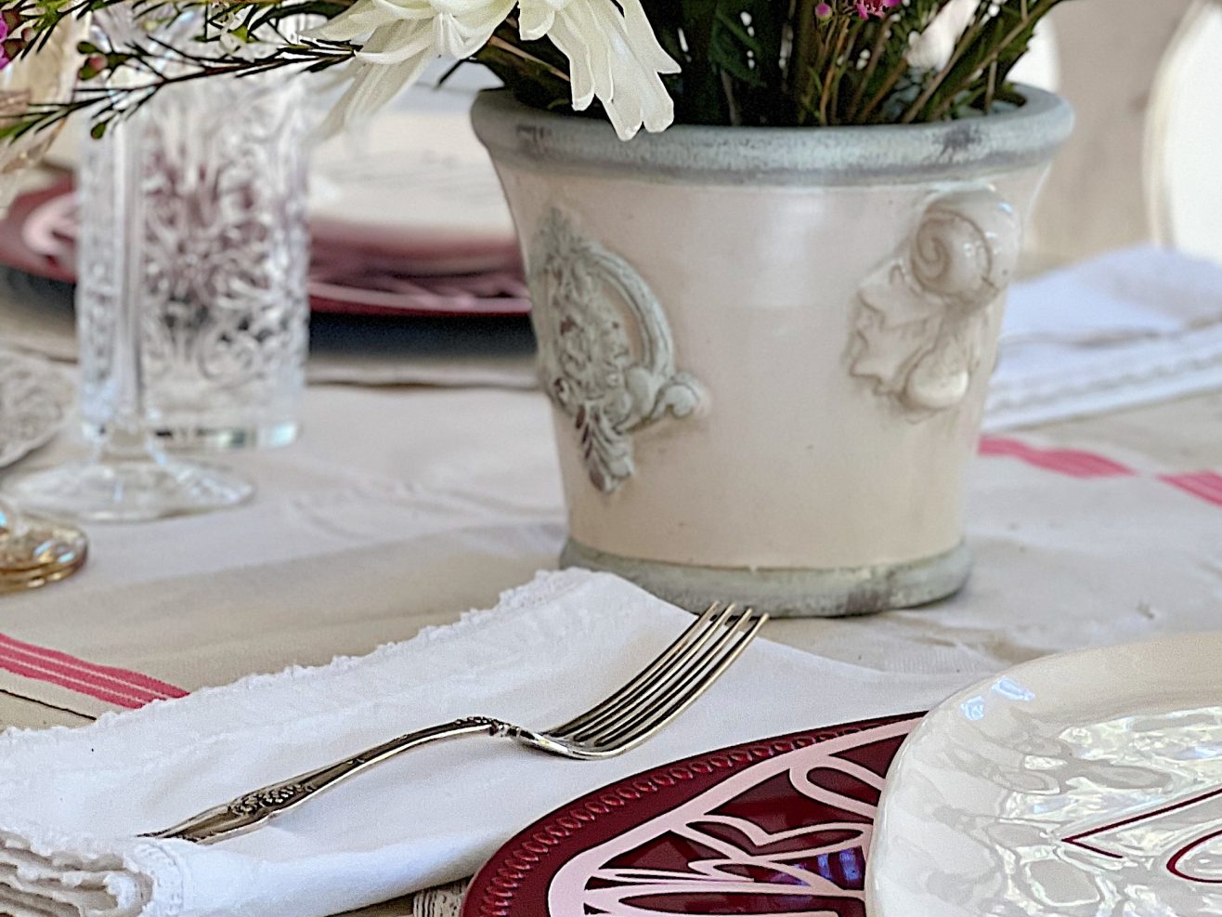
(1) What would the gray rim of pot @ (780, 147) measure tip to tip?
Solution: 0.16 meters.
